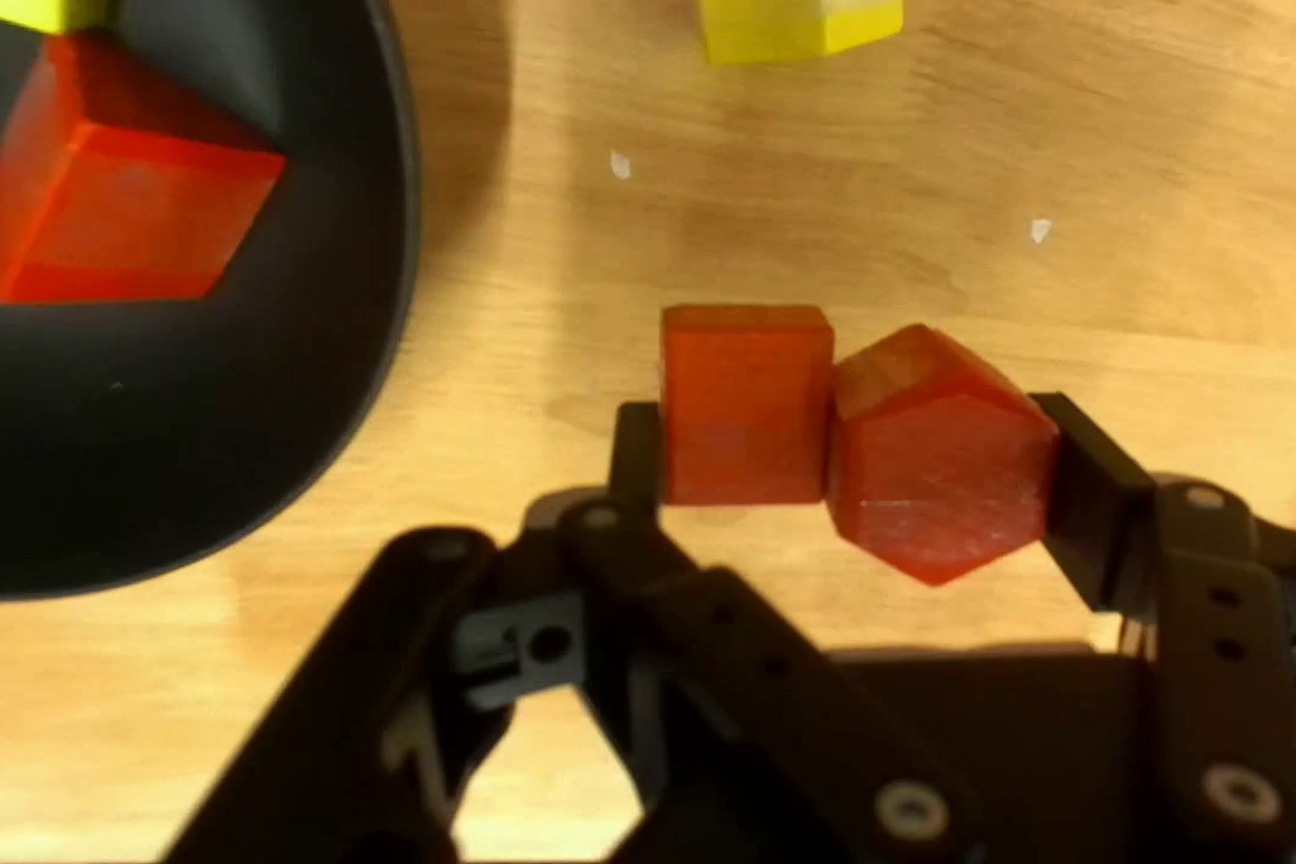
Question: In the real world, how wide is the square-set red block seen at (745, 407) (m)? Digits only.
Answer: 0.028

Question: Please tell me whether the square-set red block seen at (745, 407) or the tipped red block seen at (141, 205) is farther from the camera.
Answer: tipped red block

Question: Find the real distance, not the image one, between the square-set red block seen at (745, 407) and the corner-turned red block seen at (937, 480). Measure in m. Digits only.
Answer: 0.033

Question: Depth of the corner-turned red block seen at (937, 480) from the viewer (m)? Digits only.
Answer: 0.143

